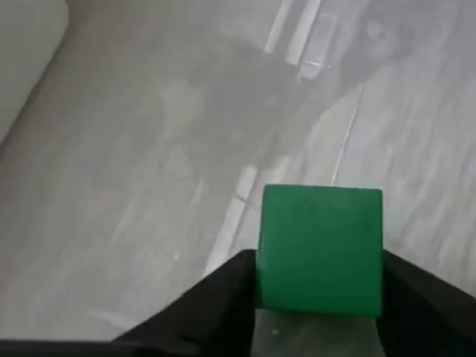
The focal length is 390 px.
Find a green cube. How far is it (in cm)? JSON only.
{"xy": [319, 246], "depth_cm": 9.0}
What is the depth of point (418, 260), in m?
0.118
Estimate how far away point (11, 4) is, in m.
0.120
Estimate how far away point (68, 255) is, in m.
0.128
